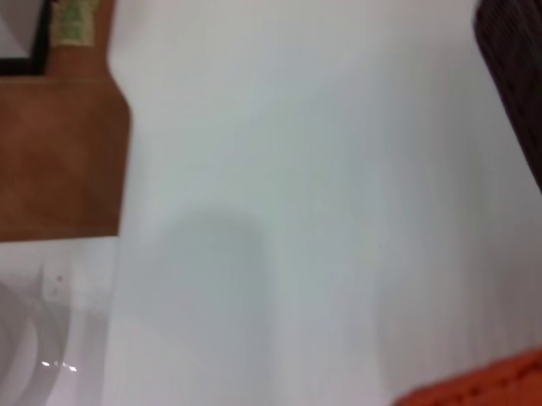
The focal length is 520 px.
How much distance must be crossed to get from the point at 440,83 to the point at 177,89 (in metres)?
0.200

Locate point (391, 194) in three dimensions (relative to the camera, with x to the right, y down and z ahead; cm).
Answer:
(8.5, -0.6, 36.4)

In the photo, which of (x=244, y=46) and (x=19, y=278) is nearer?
(x=244, y=46)

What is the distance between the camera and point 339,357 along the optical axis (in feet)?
1.063

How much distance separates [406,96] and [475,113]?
0.168 ft

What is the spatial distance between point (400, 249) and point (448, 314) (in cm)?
5.0

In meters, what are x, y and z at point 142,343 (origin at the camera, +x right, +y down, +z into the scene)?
(-0.080, 0.088, 0.329)

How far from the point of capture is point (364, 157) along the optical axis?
37.5 centimetres

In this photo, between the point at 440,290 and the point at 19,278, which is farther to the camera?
the point at 19,278

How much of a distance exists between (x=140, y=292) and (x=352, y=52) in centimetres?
24.0

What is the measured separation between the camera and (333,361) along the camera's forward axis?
323mm

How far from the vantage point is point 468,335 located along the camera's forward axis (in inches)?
12.91

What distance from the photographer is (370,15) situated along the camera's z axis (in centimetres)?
42.2

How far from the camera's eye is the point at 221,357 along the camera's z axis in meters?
0.325

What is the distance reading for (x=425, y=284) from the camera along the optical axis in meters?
0.340

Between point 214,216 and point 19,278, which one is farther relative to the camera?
point 19,278

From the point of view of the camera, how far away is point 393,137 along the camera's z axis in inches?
15.00

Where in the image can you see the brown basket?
[519,73]
